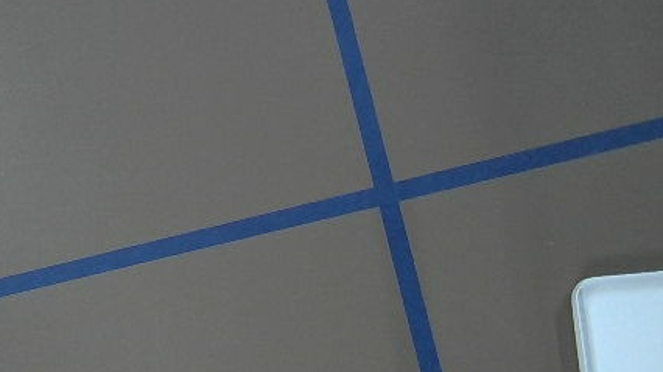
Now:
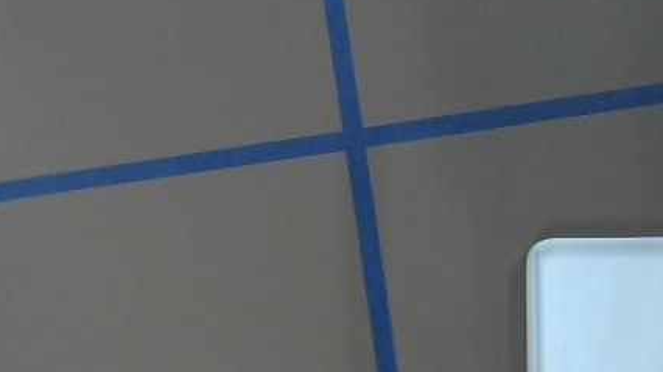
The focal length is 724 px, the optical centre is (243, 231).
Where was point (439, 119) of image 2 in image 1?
[469, 166]
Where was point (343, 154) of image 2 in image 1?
[377, 210]
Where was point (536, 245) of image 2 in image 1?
[578, 284]
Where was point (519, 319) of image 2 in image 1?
[570, 359]
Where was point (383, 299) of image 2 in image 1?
[431, 349]
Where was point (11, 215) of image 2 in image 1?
[68, 296]
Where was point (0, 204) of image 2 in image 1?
[57, 287]
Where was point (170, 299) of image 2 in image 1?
[223, 365]
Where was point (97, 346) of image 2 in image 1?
out of view
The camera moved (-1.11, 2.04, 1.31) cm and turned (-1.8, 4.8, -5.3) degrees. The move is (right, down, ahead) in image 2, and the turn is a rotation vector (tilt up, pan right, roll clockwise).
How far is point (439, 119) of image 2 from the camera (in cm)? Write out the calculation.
In image 1: (469, 166)
Lens distortion: small
With the camera's turn undone = (469, 166) rotated by (1.8, -4.8, 5.3) degrees = (411, 163)
Disparity in y = 163 - 119 = 44 px
Pixels from centre = 163 - 231 = -68 px
Depth = (focal length · move down - pixels from centre · move ahead) / disparity = (724 · 2.04 - (-68) · 1.31) / 44 = (1476.96 - (-89.08)) / 44 = 1566.04 / 44 = 35.6 cm
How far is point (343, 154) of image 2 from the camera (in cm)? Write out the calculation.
In image 1: (377, 210)
Lens distortion: small
With the camera's turn undone = (377, 210) rotated by (1.8, -4.8, 5.3) degrees = (318, 197)
Disparity in y = 197 - 154 = 43 px
Pixels from centre = 197 - 231 = -34 px
Depth = (focal length · move down - pixels from centre · move ahead) / disparity = (724 · 2.04 - (-34) · 1.31) / 43 = (1476.96 - (-44.54)) / 43 = 1521.5 / 43 = 35.4 cm
